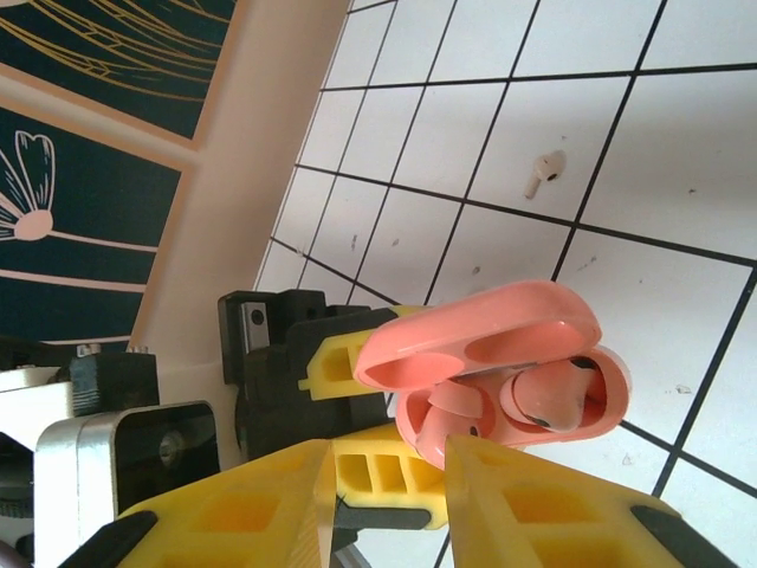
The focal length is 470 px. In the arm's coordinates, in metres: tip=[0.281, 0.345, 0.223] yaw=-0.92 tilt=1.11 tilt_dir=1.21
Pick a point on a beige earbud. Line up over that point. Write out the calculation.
Beige earbud: pixel (544, 176)
Where the gripper would land: (708, 468)
Error right in the image ≈ -0.045 m
Error up in the image ≈ 0.185 m
Image right, in the arm's axes = (cos(yaw), sin(yaw)) = (cos(-0.92), sin(-0.92)) = (0.606, -0.796)
Image up, in the arm's axes = (-sin(yaw), cos(yaw)) = (0.796, 0.606)
Move = error right · image right + error up · image up = -0.045 · (0.606, -0.796) + 0.185 · (0.796, 0.606) = (0.120, 0.148) m
New position = tip + move = (0.281, 0.345) + (0.120, 0.148) = (0.401, 0.493) m
Distance to move = √(0.120² + 0.148²) = 0.191 m
Already lined up (within 0.02 m)? 0.191 ≥ 0.02, so no
